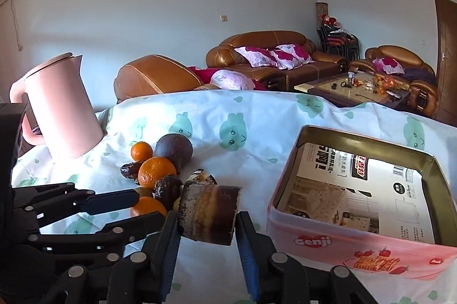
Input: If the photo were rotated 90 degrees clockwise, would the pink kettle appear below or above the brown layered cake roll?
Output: above
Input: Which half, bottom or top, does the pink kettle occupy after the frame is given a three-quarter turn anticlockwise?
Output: top
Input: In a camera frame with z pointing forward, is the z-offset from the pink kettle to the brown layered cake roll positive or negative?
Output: negative
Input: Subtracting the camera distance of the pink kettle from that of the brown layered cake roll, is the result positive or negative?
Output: negative
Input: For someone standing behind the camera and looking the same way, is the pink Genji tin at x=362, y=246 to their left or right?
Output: right
